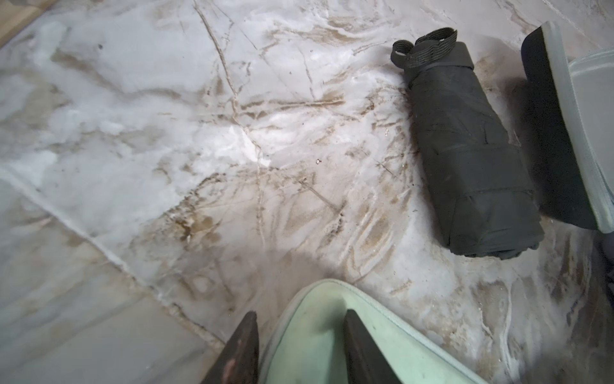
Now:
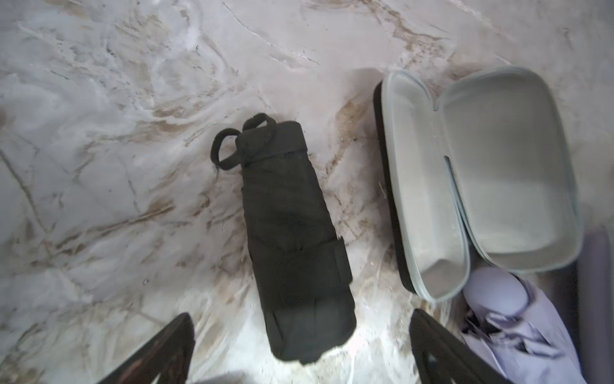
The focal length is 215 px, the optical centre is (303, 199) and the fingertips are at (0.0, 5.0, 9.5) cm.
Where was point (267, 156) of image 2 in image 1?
[445, 64]
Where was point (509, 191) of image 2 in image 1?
out of view
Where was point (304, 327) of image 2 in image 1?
[507, 215]
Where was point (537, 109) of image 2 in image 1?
out of view
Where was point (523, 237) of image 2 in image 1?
out of view
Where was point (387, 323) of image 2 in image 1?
[536, 264]
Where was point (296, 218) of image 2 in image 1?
[484, 117]
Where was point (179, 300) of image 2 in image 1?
[348, 188]
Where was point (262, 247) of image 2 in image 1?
[452, 137]
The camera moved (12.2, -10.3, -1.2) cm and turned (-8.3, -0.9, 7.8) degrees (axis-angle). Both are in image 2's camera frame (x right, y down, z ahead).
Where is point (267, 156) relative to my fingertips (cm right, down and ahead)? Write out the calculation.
Same point in image 1: (445, 64)
Lens distortion: small
With the camera's turn undone = (445, 64) rotated by (8.3, 0.9, -7.8) degrees = (443, -8)
Disparity in x = 443 - 267 = 176 px
Pixels from centre = 443 - 303 = 140 px
Depth = (focal length * move right - pixels from centre * move ahead) / disparity = (215 * 12.2 - 140 * (-1.2)) / 176 = (2623 - (-168)) / 176 = 2791 / 176 = 15.9 cm
Right of the camera ≈ -2.6 cm
Down from the camera ≈ -3.0 cm
Offset = (right, down, depth) - fingertips = (-2.6, -3.0, 15.9) - (0.0, 5.0, 9.5) = (-2.6, -8.0, 6.4) cm
Between the fingers? no
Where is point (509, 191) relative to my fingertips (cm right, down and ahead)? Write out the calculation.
Same point in image 1: out of view, so can't triangulate
Depth by eye ≈ 21.2 cm
Right of the camera = (x - centre x) * depth / focal length = (509 - 303) * 21.2 / 215 = 20.3 cm
Down from the camera = (y - centre y) * depth / focal length = (191 - 199) * 21.2 / 215 = -0.8 cm
Offset = (right, down, depth) - fingertips = (20.3, -0.8, 21.2) - (0.0, 5.0, 9.5) = (20.3, -5.8, 11.7) cm
Between the fingers? no
